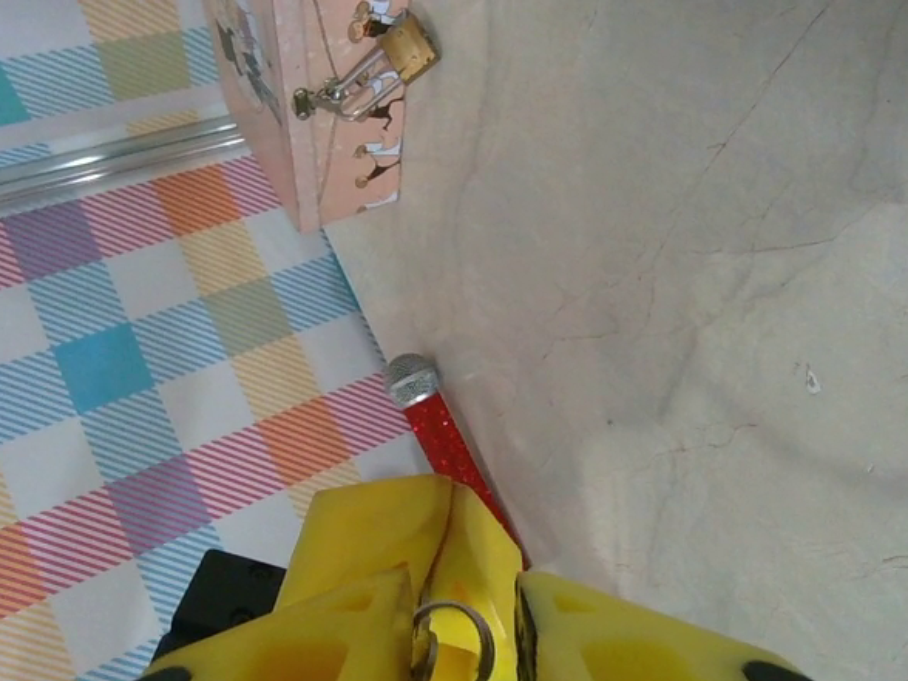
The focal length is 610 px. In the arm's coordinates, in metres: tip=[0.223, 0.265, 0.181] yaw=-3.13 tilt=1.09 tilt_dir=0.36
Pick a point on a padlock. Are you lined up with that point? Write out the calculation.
Padlock: at (409, 47)
Where the gripper would land if lowered vertically: right of the image
Offset right in the image ≈ -0.315 m
Offset up in the image ≈ -0.017 m
Image right, in the arm's axes = (cos(yaw), sin(yaw)) = (cos(-3.13), sin(-3.13)) = (-1.000, -0.012)
Image up, in the arm's axes = (-sin(yaw), cos(yaw)) = (0.012, -1.000)
Move = offset right × image right + offset up × image up = -0.315 × (-1.000, -0.012) + (-0.017) × (0.012, -1.000) = (0.315, 0.021) m
Goal = tip + move = (0.223, 0.265) + (0.315, 0.021) = (0.538, 0.286) m
Distance to move = √(0.315² + 0.021²) = 0.316 m
Lined up (within 0.02 m)? 0.316 ≥ 0.02, so no
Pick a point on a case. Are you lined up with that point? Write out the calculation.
Case: at (298, 125)
Where the gripper would land if lowered vertically: right of the image
Offset right in the image ≈ -0.355 m
Offset up in the image ≈ -0.063 m
Image right, in the arm's axes = (cos(yaw), sin(yaw)) = (cos(-3.13), sin(-3.13)) = (-1.000, -0.012)
Image up, in the arm's axes = (-sin(yaw), cos(yaw)) = (0.012, -1.000)
Move = offset right × image right + offset up × image up = -0.355 × (-1.000, -0.012) + (-0.063) × (0.012, -1.000) = (0.354, 0.067) m
Goal = tip + move = (0.223, 0.265) + (0.354, 0.067) = (0.577, 0.332) m
Distance to move = √(0.354² + 0.067²) = 0.360 m
Lined up (within 0.02 m)? 0.360 ≥ 0.02, so no
